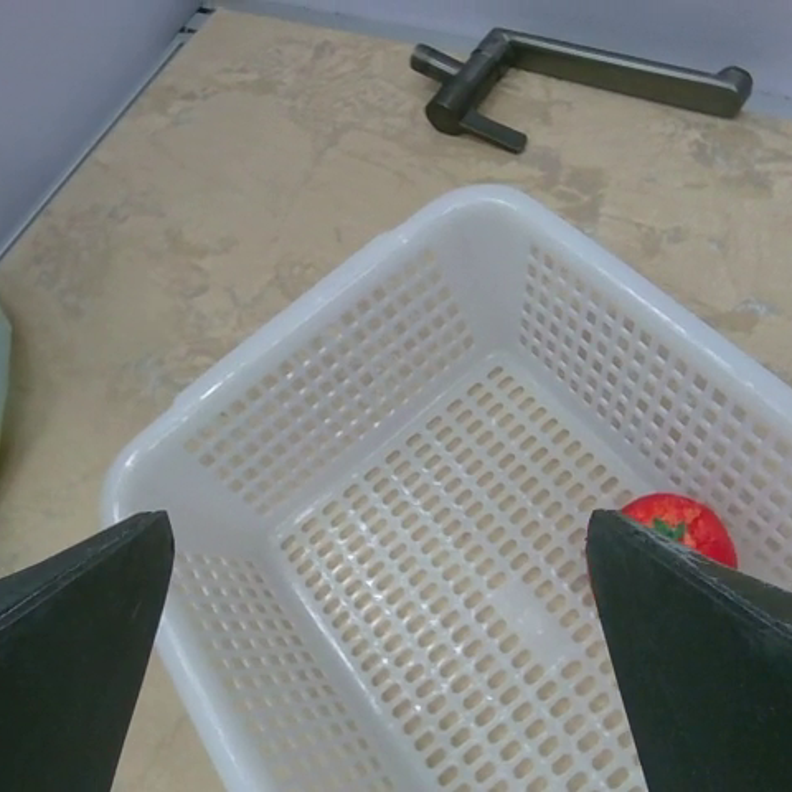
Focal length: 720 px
Forward gap along the approach axis between gripper tips and the white basket seen at (218, 414)? [inches] Return JSON.
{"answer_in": 6.4}
Need the left-right offset of the white basket seen at (218, 414) wrt the fingertips. [inches] Return JSON. Count left as positive.
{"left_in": 3.2}
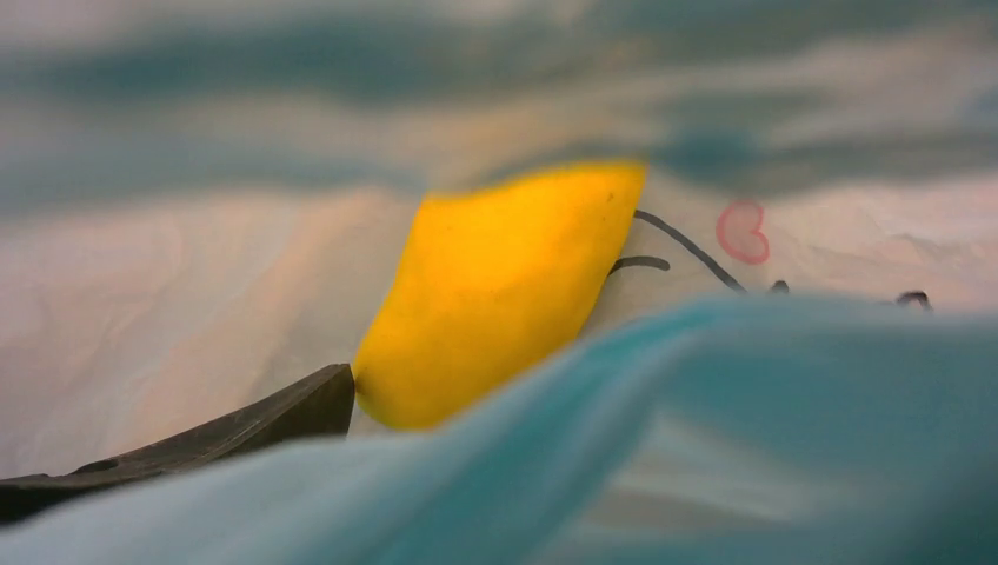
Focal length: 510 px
Forward gap along the approach axis between gripper tips and the yellow oblong fruit seen at (500, 294)? [inches] Return JSON.
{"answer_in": 0.8}
